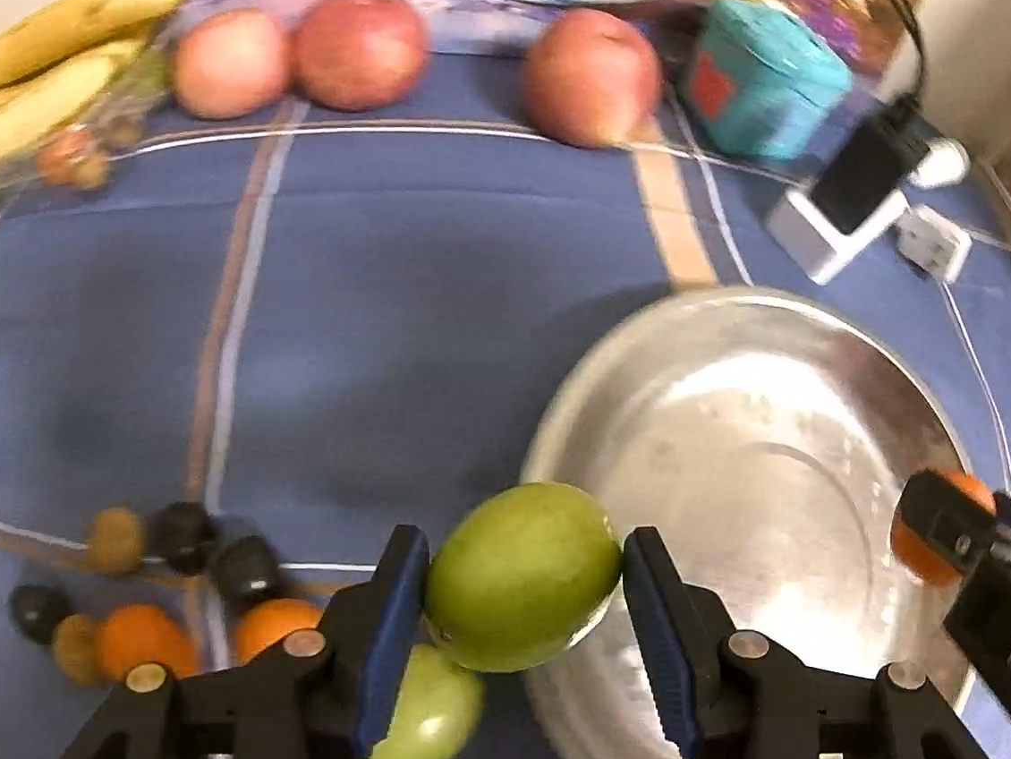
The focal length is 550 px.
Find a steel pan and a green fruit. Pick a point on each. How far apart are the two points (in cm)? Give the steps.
Steel pan: at (734, 410), depth ~ 22.8 cm
Green fruit: at (523, 580), depth ~ 10.2 cm
Difference in the image plane ~ 9.8 cm
Depth difference = 22.8 - 10.2 = 12.6 cm
Straight-line distance = sqrt(difference in the image plane**2 + depth difference**2) = sqrt(9.8**2 + 12.6**2) = 16.0 cm
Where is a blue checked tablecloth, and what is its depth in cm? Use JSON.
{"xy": [329, 320], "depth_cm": 21.6}
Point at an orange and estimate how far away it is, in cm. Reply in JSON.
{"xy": [930, 553], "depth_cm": 12.5}
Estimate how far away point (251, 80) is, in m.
0.236
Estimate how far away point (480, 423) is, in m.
0.208
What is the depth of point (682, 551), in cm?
20.1
